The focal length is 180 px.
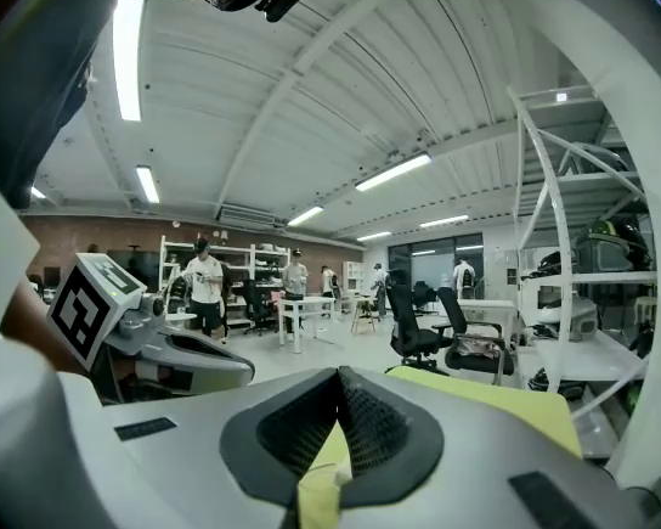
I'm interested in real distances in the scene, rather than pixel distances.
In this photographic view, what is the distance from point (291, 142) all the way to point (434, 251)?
4.469m

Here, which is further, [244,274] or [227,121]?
[244,274]

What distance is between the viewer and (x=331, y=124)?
1956mm

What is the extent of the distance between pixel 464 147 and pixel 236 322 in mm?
5154

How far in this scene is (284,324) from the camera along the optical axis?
10.828 ft

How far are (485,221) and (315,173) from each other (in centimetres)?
435.8

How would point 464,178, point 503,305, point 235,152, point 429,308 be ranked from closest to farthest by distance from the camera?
point 503,305
point 235,152
point 464,178
point 429,308

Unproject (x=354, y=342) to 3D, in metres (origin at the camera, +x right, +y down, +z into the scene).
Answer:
(0.407, 1.357, 3.013)

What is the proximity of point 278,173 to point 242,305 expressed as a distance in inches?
119.62

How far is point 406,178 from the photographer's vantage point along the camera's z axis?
9.984 feet

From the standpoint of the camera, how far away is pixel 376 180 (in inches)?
99.25

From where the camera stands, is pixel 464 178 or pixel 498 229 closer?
pixel 464 178

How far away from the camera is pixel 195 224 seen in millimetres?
3637

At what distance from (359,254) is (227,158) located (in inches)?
171.11

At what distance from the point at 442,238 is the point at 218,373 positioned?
5.590m

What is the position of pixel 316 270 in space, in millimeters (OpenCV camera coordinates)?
(-409, 176, 5345)

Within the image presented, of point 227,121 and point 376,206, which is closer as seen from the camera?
point 227,121

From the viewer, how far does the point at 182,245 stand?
3220 millimetres

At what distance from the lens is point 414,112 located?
1.646 meters

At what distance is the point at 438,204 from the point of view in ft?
12.692

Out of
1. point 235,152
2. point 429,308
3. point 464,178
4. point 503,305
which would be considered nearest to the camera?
point 503,305

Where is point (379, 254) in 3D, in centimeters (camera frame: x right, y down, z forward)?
(147.6, -30.1, 539.7)

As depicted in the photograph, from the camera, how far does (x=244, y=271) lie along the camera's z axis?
4.364 m
